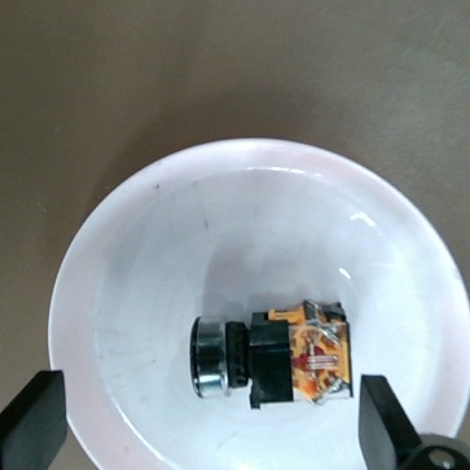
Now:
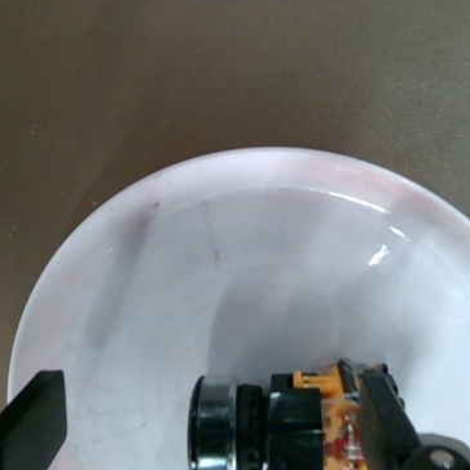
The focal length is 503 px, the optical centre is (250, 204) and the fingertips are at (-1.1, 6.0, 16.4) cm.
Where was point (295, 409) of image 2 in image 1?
[270, 335]
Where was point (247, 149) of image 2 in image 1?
[227, 140]
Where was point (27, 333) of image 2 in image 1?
[60, 295]
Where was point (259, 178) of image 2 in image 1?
[236, 162]
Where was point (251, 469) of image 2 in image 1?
[239, 381]
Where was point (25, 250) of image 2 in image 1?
[54, 227]
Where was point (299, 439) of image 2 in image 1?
[273, 356]
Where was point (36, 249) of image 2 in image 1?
[63, 225]
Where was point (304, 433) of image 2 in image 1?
[277, 351]
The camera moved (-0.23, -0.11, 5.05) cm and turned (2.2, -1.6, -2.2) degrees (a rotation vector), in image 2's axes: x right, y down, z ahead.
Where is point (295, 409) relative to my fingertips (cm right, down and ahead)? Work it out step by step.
In image 1: (270, 335)
Lens distortion: small
Corrected for the turn = (270, 335) rotated by (-2.2, 1.6, 2.2) degrees = (279, 357)
Disparity in y = 357 - 409 = -52 px
Pixels from centre = 357 - 204 = 153 px
Depth = (focal length · move down - pixels from centre · move ahead) / disparity = (503 · (-0.11) - 153 · 5.05) / (-52) = (-55.33 - 772.65) / (-52) = -827.98 / (-52) = 15.9 cm
Right of the camera = (x - centre x) · depth / focal length = (295 - 250) · 15.9 / 503 = 1.4 cm
Down from the camera = (y - centre y) · depth / focal length = (409 - 204) · 15.9 / 503 = 6.5 cm
From the fingertips = (right, down, depth) - fingertips = (1.4, 6.5, 15.9) - (-1.1, 6.0, 16.4) = (2.5, 0.5, -0.5) cm
Between the fingers? maybe
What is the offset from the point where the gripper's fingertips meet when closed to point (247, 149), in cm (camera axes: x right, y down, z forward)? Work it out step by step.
In image 1: (227, 140)
Lens distortion: small
Corrected for the turn = (227, 140) rotated by (-2.2, 1.6, 2.2) degrees = (243, 159)
Disparity in y = 159 - 149 = 10 px
Pixels from centre = 159 - 204 = -45 px
Depth = (focal length · move down - pixels from centre · move ahead) / disparity = (503 · (-0.11) - (-45) · 5.05) / 10 = (-55.33 - (-227.25)) / 10 = 171.92 / 10 = 17.2 cm
Right of the camera = (x - centre x) · depth / focal length = (247 - 250) · 17.2 / 503 = -0.1 cm
Down from the camera = (y - centre y) · depth / focal length = (149 - 204) · 17.2 / 503 = -1.9 cm
From the fingertips = (right, down, depth) - fingertips = (-0.1, -1.9, 17.2) - (-1.1, 6.0, 16.4) = (1.0, -7.9, 0.8) cm
Between the fingers? no
